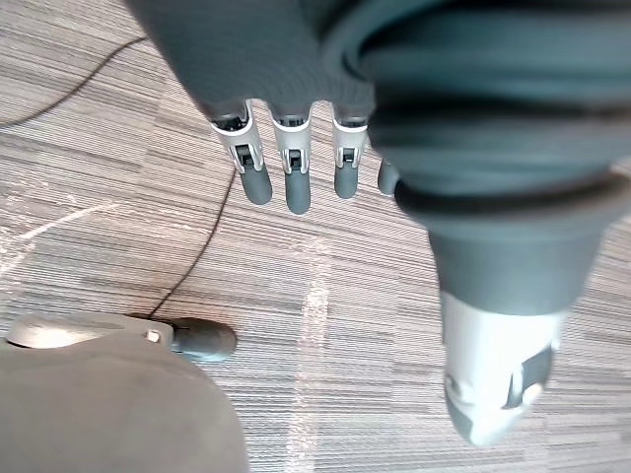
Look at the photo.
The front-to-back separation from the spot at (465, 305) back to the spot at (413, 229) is 62.7 centimetres.
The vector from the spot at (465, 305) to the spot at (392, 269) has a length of 60.9 centimetres.
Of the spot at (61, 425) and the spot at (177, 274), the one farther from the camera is the spot at (177, 274).
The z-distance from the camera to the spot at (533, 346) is 5.9 centimetres.
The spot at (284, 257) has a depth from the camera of 58.2 centimetres.
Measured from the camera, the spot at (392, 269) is 65.7 centimetres away.
